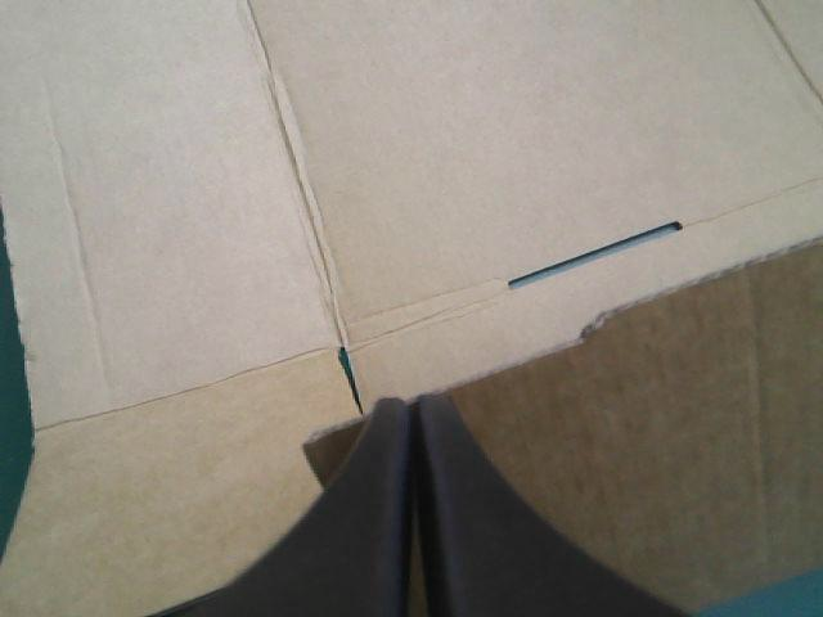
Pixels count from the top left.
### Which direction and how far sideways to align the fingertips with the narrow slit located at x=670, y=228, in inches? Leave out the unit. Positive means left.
-3.3

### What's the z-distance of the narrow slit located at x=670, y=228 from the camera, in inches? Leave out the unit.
8.1

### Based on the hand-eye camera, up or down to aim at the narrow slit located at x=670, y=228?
up

